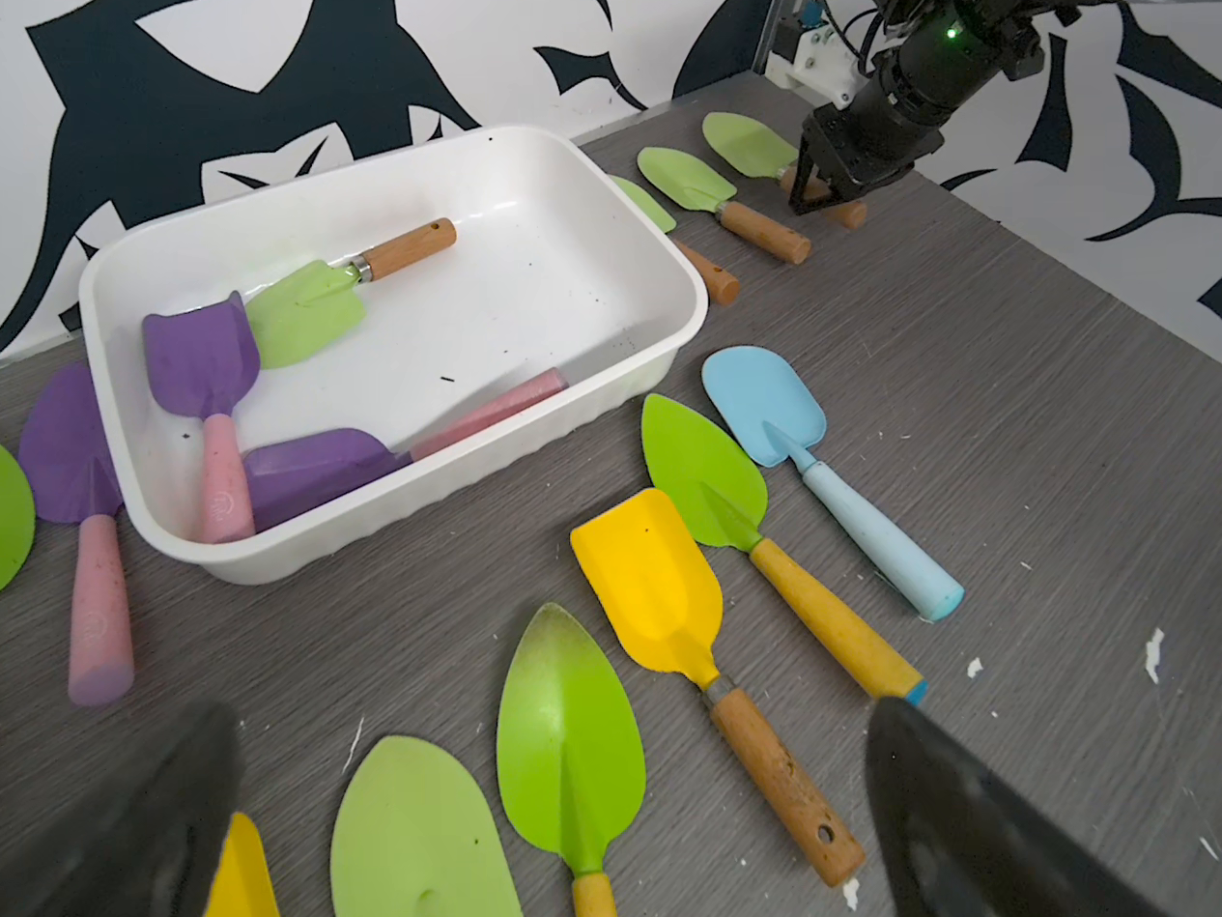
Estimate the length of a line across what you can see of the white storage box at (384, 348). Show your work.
Actual span ≈ 35.8 cm
Opposite edges: (107, 433), (682, 257)
Span in the image = √((682 − 107)² + (433 − 257)²) = 601 px
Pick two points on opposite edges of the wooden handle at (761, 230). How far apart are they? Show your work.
Actual span ≈ 8.4 cm
Opposite edges: (720, 209), (808, 256)
Span in the image = √((808 − 720)² + (256 − 209)²) = 100 px
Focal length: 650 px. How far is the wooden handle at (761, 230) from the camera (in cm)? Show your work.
Depth = focal length × actual span ÷ span in the image = 650 × 8.4 ÷ 100 = 54.6 cm
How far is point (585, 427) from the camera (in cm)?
44.2
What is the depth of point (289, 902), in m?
0.28
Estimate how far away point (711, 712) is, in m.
0.33
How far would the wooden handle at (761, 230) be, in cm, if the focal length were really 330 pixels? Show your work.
Depth = focal length × actual span ÷ span in the image = 330 × 8.4 ÷ 100 = 27.7 cm
